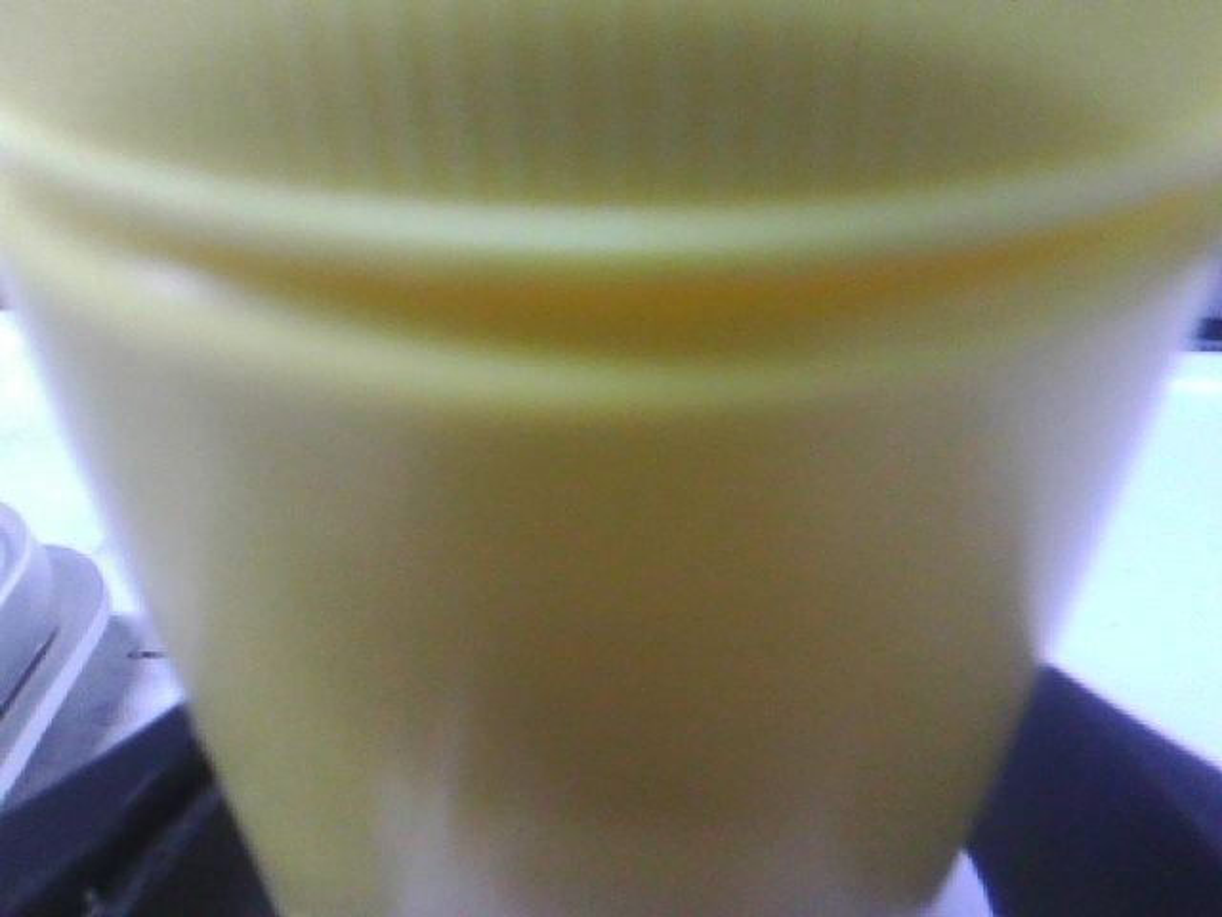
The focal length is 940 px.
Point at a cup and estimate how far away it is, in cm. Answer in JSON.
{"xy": [604, 409], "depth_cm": 23.3}
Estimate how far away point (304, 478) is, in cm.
23.4
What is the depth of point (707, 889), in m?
0.103
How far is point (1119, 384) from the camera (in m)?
0.329
